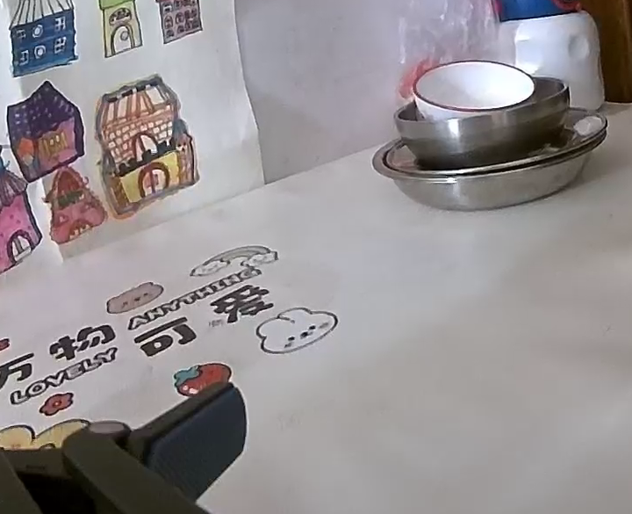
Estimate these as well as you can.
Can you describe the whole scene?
A pale tabletop printed with cartoon pictures and lettering has a stack of metal dishes with a white bowl on top near the back. Colourful drawings of houses are on a sheet of paper at the upper left. Part of a dark gripper shows at the bottom left.
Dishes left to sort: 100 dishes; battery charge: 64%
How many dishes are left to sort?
There are 100 dishes left to sort.
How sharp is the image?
Somewhat soft and grainy
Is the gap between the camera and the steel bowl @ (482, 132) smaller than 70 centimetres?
yes
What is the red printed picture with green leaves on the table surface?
A cartoon strawberry
